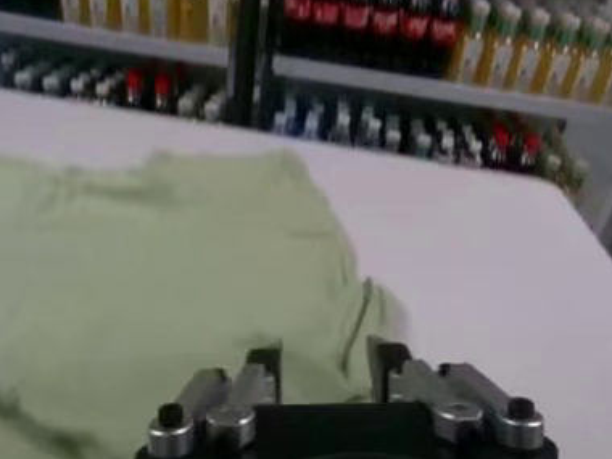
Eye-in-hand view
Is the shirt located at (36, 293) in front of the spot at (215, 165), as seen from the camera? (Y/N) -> Y.
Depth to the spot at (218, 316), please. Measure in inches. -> 15 in.
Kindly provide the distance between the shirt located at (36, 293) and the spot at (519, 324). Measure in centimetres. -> 36 cm.
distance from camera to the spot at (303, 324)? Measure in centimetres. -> 38 cm.
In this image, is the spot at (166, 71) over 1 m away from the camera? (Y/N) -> Y.
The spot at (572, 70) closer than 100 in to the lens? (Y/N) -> Y.
